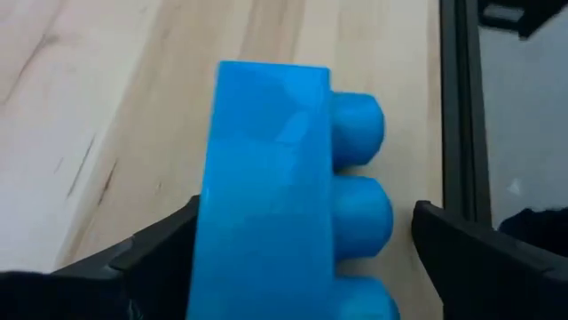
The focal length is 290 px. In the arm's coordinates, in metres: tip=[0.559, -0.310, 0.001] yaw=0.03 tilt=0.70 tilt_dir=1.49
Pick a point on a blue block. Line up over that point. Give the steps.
Blue block: pixel (293, 218)
Spot straight below the gripper: (313, 213)
Gap right in the image ≈ -0.010 m
Gap up in the image ≈ -0.007 m
Image right, in the arm's axes = (cos(yaw), sin(yaw)) = (cos(0.03), sin(0.03)) = (1.000, 0.030)
Image up, in the arm's axes = (-sin(yaw), cos(yaw)) = (-0.030, 1.000)
Move = gap right * image right + gap up * image up = -0.010 * (1.000, 0.030) + (-0.007) * (-0.030, 1.000) = (-0.010, -0.007) m
New position = tip + move = (0.559, -0.310) + (-0.010, -0.007) = (0.549, -0.317) m
Length of the move = sqrt((-0.010)^2 + (-0.007)^2) = 0.012 m
Lined up before moving (within 0.02 m)? 0.012 < 0.02, so yes
